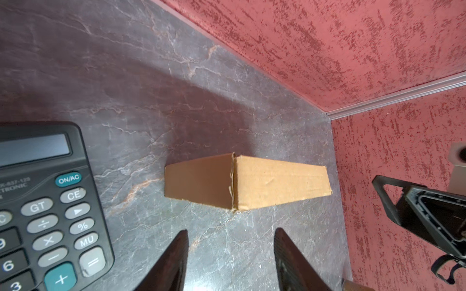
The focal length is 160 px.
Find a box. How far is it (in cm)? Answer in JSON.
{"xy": [227, 181], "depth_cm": 13.4}
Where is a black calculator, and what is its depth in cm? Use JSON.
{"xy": [57, 252], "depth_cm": 13.9}
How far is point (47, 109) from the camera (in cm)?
16.3
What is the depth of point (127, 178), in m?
0.199
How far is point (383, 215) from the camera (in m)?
0.657
